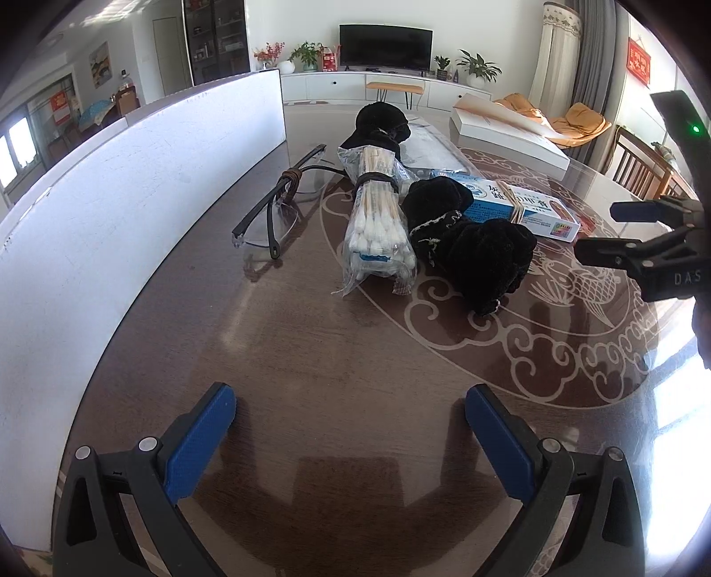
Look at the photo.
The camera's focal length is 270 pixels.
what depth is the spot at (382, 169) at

around 160 mm

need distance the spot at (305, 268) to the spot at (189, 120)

around 145 mm

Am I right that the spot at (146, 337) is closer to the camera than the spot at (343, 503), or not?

no

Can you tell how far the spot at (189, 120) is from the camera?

around 138 mm

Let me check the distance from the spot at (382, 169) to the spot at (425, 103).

around 2756 mm

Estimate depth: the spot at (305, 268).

around 156 mm

